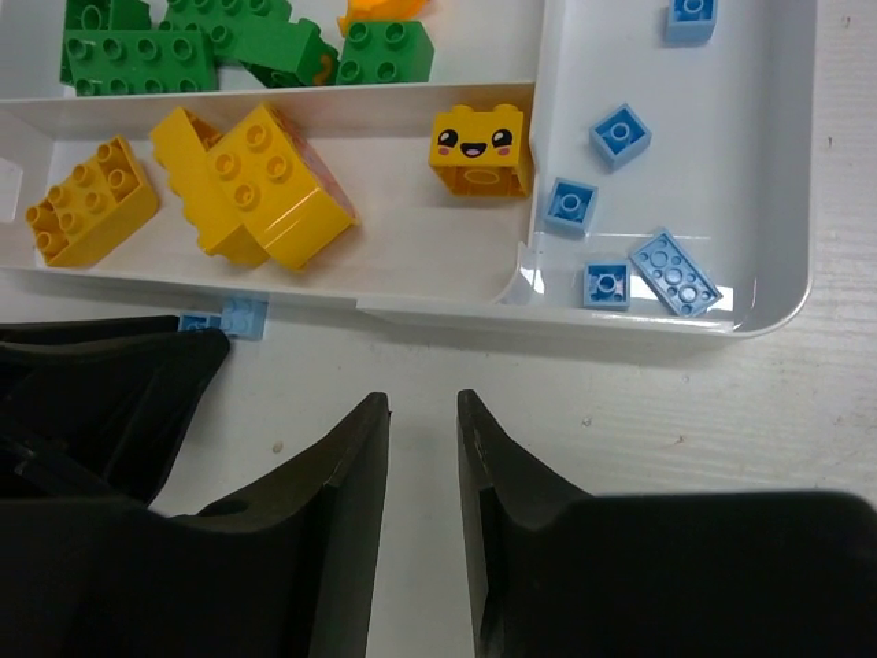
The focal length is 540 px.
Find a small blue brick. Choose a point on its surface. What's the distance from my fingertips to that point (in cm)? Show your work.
Where the fingertips would meet: pixel (422, 403), depth ≈ 14.9 cm
Small blue brick: pixel (662, 261), depth ≈ 19.3 cm
Ahead = object depth - fingertip depth = 19.3 - 14.9 = 4.4 cm
Right of the fingertips ≈ 8.4 cm
Down from the fingertips ≈ -4.5 cm
Distance = sqrt(ahead^2 + right^2 + down^2) = sqrt(4.4^2 + 8.4^2 + (-4.5)^2) = 10.5 cm
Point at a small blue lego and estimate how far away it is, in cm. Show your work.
Location: (620, 136)
Opposite edges: (606, 116), (634, 157)
Size in pixels = sqrt((634 - 606)^2 + (157 - 116)^2) = 50 px
Physical size ≈ 1.8 cm
Distance from the camera = focal length * physical size / size in pixels = 540 * 1.8 / 50 = 19.4 cm
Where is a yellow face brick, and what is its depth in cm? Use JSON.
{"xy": [480, 151], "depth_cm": 18.2}
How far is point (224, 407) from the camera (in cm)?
24.1
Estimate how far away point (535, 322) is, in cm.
17.0
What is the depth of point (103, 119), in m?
0.252
